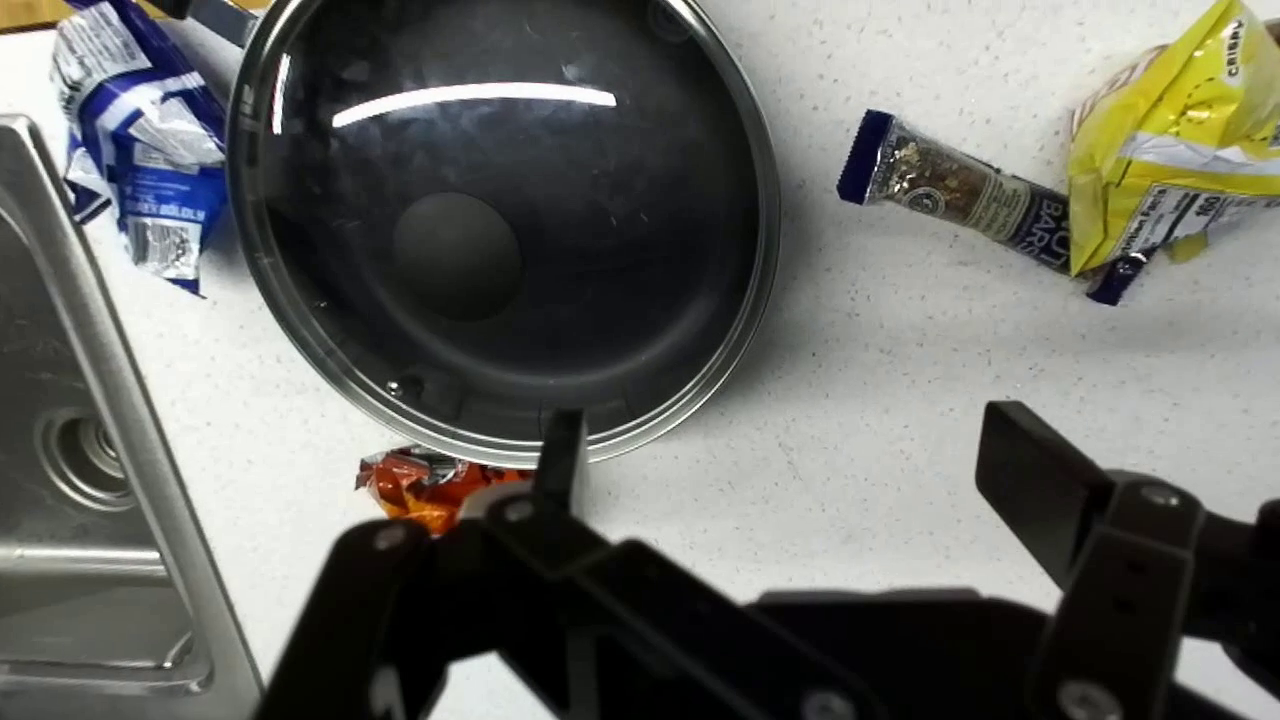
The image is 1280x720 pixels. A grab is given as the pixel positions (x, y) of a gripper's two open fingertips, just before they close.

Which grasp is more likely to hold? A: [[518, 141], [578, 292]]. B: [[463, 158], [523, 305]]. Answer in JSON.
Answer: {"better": "B", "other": "slips"}

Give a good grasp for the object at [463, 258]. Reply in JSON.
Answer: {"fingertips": [[412, 171], [541, 300]]}

